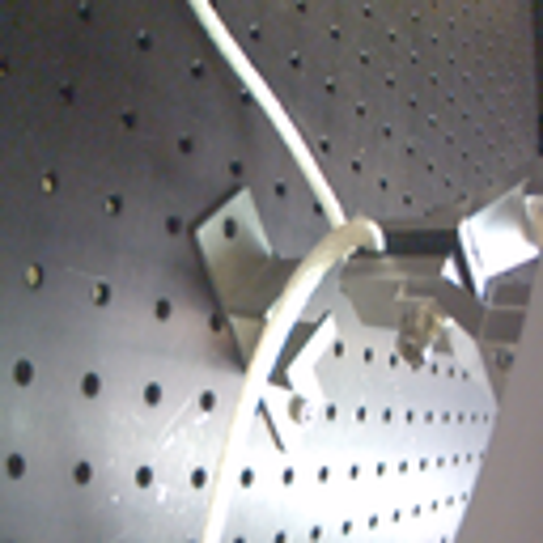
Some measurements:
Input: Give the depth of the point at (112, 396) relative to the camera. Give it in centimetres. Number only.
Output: 13.6
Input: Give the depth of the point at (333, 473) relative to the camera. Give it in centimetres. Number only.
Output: 19.7
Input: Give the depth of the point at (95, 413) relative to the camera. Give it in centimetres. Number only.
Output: 13.3
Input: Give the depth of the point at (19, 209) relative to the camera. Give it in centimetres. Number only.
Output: 11.9
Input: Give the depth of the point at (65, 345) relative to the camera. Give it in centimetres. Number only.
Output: 12.7
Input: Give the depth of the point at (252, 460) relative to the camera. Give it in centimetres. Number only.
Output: 17.0
